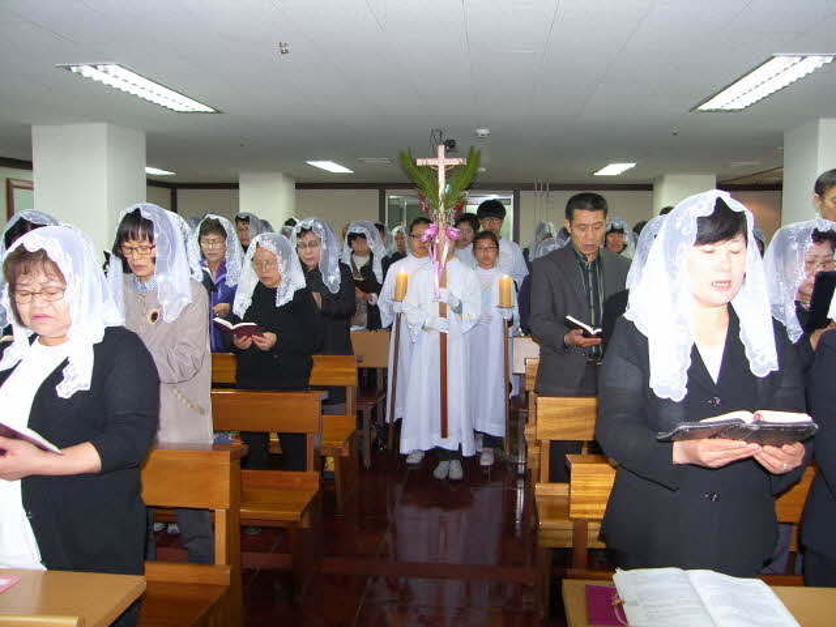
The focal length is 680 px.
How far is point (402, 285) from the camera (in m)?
4.13
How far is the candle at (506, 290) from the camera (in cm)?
437.3
